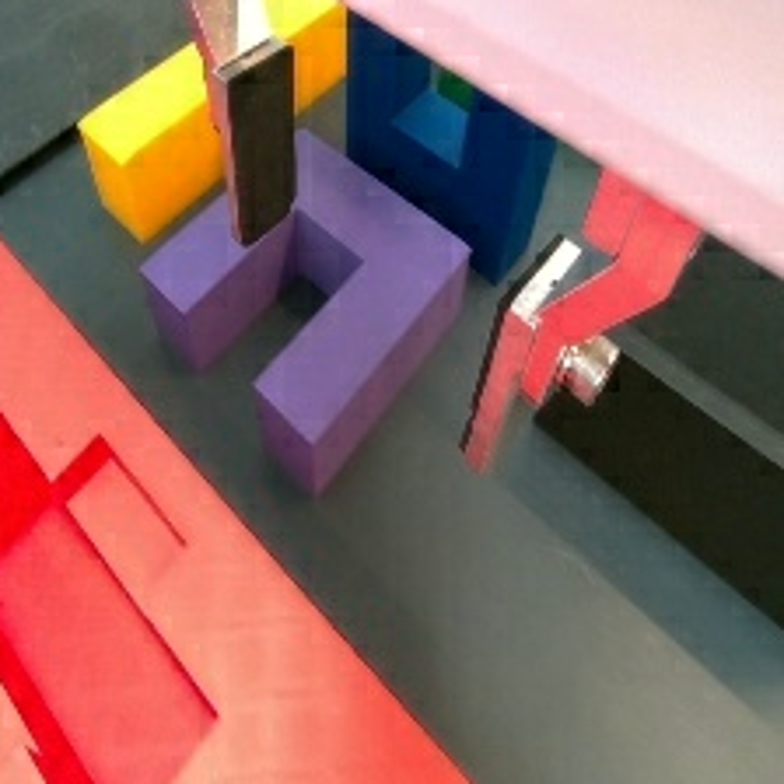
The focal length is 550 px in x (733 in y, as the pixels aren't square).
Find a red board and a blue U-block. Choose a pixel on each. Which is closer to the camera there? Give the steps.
Red board: pixel (75, 596), depth ≈ 18.8 cm
Blue U-block: pixel (474, 166), depth ≈ 23.9 cm
Comparison: 18.8 < 23.9
Closer: red board
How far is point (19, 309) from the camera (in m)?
0.185
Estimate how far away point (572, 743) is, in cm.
17.6
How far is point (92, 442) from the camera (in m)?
0.164
